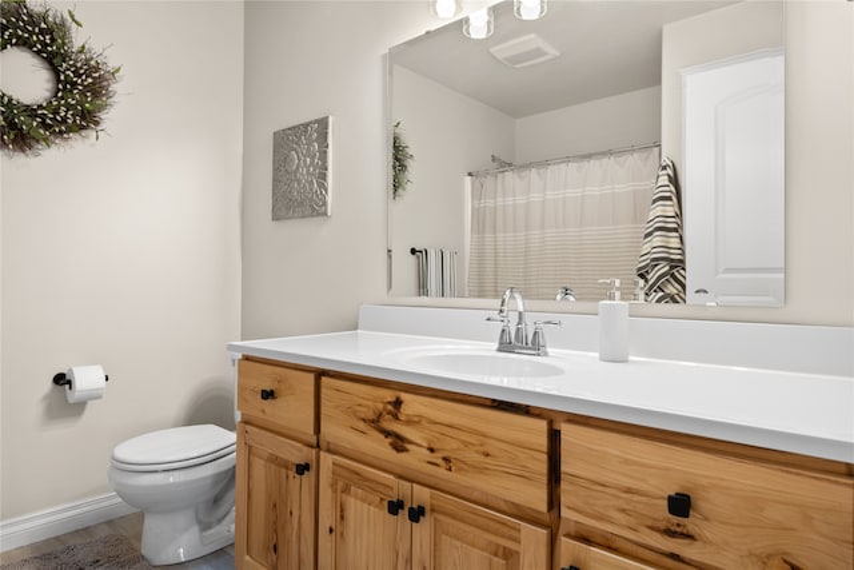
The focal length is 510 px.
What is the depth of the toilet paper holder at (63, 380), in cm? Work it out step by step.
Edges: (51, 379), (109, 379)
Physical span ≈ 22.9 cm
Span in pixels = 109 - 51 = 58 px
Distance from the camera = focal length · physical span / span in pixels = 510 · 22.9 / 58 = 201.4 cm
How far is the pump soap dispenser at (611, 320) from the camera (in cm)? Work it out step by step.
Edges: (613, 278), (613, 362)
Physical span ≈ 21.1 cm
Span in pixels = 362 - 278 = 84 px
Distance from the camera = focal length · physical span / span in pixels = 510 · 21.1 / 84 = 128.1 cm
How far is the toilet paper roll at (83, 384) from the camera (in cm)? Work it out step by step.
Edges: (65, 387), (106, 387)
Physical span ≈ 16.6 cm
Span in pixels = 106 - 65 = 41 px
Distance from the camera = focal length · physical span / span in pixels = 510 · 16.6 / 41 = 206.5 cm
